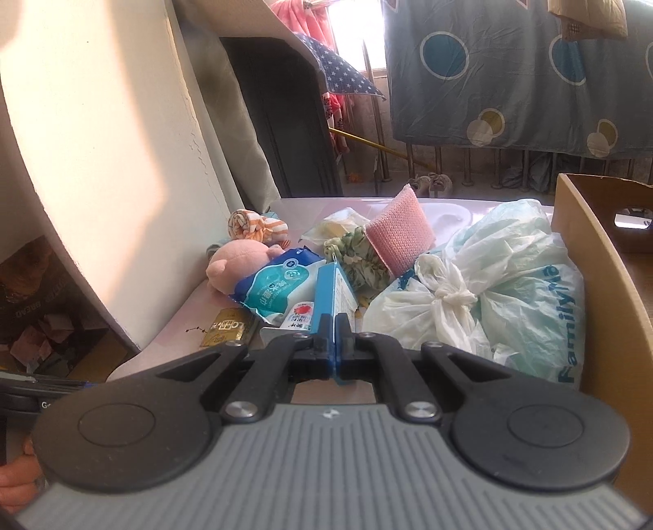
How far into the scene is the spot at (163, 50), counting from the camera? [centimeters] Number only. 34.2
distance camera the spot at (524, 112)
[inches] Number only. 41.1
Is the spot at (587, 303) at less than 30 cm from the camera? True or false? True
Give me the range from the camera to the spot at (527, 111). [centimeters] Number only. 103.2
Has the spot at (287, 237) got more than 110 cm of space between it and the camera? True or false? False
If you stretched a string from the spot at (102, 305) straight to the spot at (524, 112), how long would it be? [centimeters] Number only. 152.6
